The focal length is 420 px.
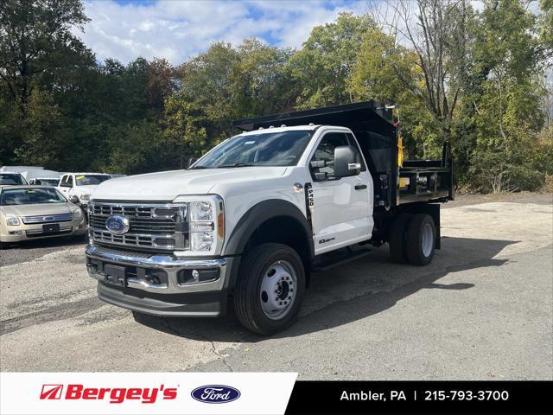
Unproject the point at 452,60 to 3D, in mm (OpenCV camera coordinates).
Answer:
(9404, -7879, 22547)

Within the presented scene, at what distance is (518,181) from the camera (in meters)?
22.4

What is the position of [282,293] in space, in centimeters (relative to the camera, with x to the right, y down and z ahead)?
(6, 88, 430)

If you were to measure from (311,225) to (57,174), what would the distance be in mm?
22239

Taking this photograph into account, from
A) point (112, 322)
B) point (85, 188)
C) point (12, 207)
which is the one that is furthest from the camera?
point (85, 188)

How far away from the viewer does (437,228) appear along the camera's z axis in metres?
7.62

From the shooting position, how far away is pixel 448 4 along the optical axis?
21.2 m

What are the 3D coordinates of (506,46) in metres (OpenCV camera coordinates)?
(11.73, -8.21, 21.47)

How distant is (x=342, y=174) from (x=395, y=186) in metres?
1.58

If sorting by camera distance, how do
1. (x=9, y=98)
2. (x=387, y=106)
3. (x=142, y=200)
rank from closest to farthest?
1. (x=142, y=200)
2. (x=387, y=106)
3. (x=9, y=98)

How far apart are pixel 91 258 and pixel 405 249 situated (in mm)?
4786

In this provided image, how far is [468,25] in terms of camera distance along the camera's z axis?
862 inches

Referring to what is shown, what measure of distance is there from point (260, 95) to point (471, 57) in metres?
21.7

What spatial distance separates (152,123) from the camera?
1576 inches

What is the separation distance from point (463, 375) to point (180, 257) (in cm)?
251

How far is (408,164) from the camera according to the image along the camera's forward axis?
345 inches

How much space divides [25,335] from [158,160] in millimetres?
33758

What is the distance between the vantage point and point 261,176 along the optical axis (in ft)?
14.1

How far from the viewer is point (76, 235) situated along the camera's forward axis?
10438mm

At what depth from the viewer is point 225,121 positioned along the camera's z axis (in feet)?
132

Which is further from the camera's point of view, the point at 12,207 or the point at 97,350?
the point at 12,207

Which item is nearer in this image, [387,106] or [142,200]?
[142,200]

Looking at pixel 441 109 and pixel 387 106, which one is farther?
pixel 441 109
